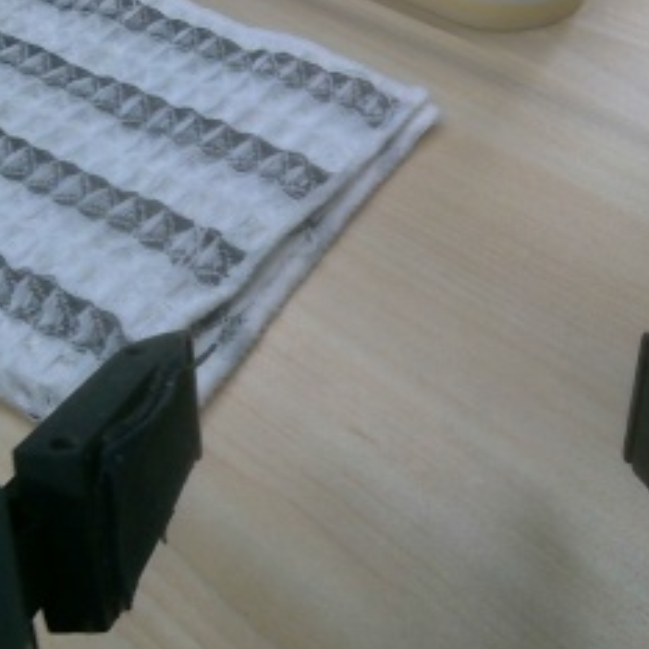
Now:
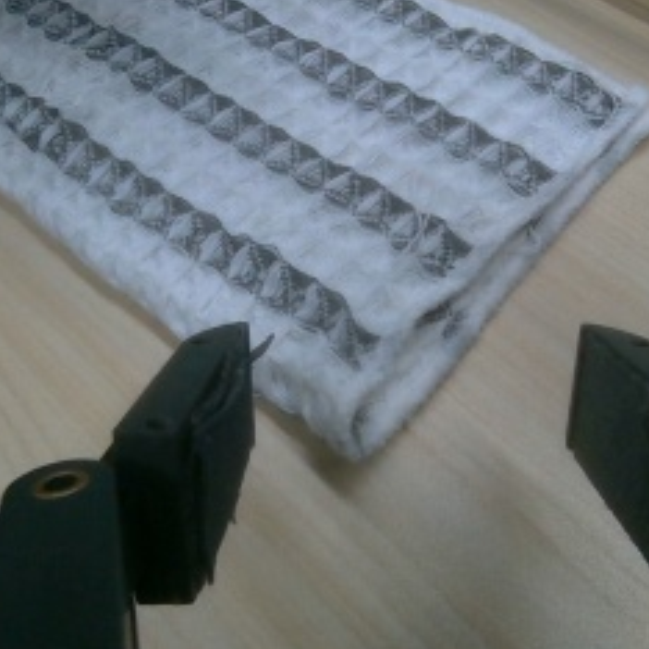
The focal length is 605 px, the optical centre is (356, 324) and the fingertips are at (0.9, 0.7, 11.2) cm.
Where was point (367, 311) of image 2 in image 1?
[139, 327]
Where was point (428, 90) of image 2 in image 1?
[216, 111]
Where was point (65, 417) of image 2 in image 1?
out of view
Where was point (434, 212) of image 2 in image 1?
[212, 225]
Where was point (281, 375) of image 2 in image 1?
[52, 398]
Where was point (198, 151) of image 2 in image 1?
out of view
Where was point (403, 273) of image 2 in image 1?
[178, 286]
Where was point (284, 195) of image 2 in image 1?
[70, 226]
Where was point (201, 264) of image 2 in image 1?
out of view
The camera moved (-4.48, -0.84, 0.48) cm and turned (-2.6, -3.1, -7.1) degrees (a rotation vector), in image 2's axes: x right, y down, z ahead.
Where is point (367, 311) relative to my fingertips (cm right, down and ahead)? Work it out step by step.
Match in image 1: (139, 327)
Lens distortion: small
Corrected for the turn = (139, 327) rotated by (2.6, 3.1, 7.1) degrees = (178, 275)
Shift in x = 178 - 367 = -189 px
Pixels from centre = 178 - 356 = -178 px
Depth = (focal length * move right - pixels from centre * move ahead) / shift = (605 * (-4.48) - (-178) * 0.48) / (-189) = (-2710.4 - (-85.44)) / (-189) = -2624.96 / (-189) = 13.9 cm
Right of the camera = (x - centre x) * depth / focal length = (367 - 356) * 13.9 / 605 = 0.3 cm
Down from the camera = (y - centre y) * depth / focal length = (311 - 324) * 13.9 / 605 = -0.3 cm
From the fingertips = (right, down, depth) - fingertips = (0.3, -0.3, 13.9) - (0.9, 0.7, 11.2) = (-0.6, -1.0, 2.7) cm
Between the fingers? no
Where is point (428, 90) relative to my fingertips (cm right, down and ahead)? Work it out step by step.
Match in image 1: (216, 111)
Lens distortion: small
Corrected for the turn = (216, 111) rotated by (2.6, 3.1, 7.1) degrees = (277, 68)
Shift in x = 277 - 428 = -151 px
Pixels from centre = 277 - 356 = -79 px
Depth = (focal length * move right - pixels from centre * move ahead) / shift = (605 * (-4.48) - (-79) * 0.48) / (-151) = (-2710.4 - (-37.92)) / (-151) = -2672.48 / (-151) = 17.7 cm
Right of the camera = (x - centre x) * depth / focal length = (428 - 356) * 17.7 / 605 = 2.1 cm
Down from the camera = (y - centre y) * depth / focal length = (90 - 324) * 17.7 / 605 = -6.8 cm
From the fingertips = (right, down, depth) - fingertips = (2.1, -6.8, 17.7) - (0.9, 0.7, 11.2) = (1.2, -7.5, 6.5) cm
Between the fingers? no
